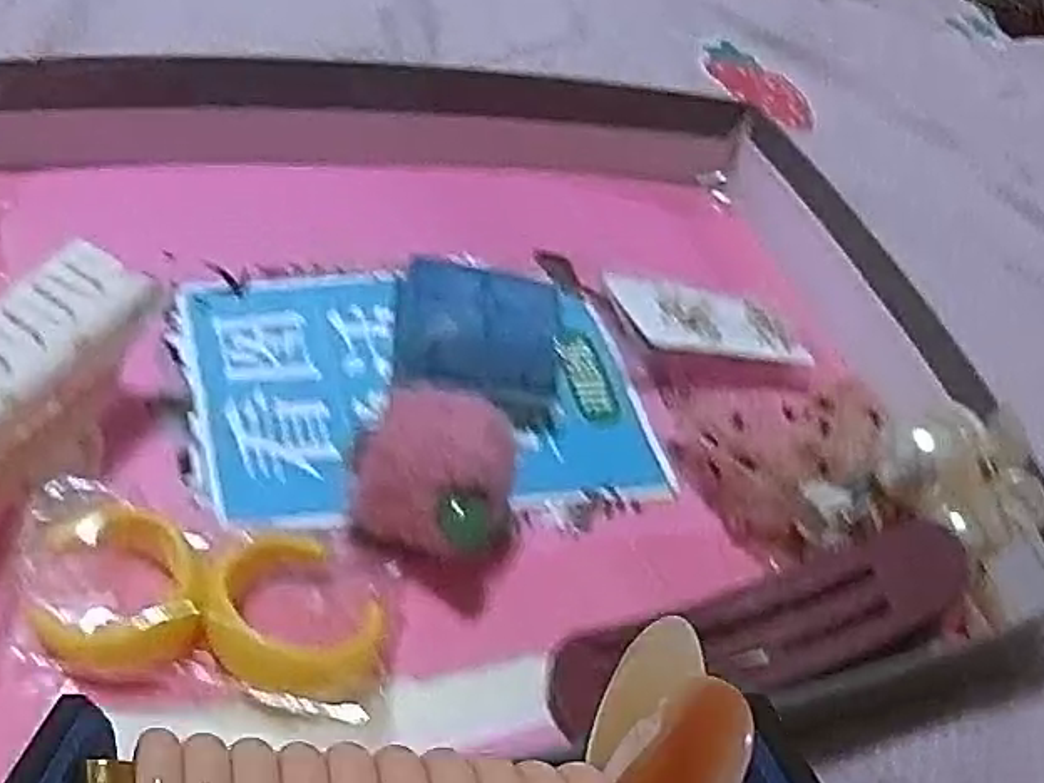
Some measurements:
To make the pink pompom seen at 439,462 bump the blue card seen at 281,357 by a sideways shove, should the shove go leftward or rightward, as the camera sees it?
leftward
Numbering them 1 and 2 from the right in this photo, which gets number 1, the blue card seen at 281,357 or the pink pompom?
the pink pompom
